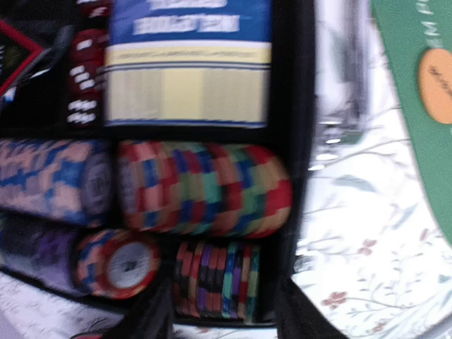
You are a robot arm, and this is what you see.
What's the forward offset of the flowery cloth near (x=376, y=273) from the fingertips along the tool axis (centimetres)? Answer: The flowery cloth near (x=376, y=273): 2.8 cm.
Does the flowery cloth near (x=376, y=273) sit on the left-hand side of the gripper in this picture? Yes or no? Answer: no
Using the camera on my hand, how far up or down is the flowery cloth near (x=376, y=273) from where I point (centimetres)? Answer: Around 4.0 cm down, I think.
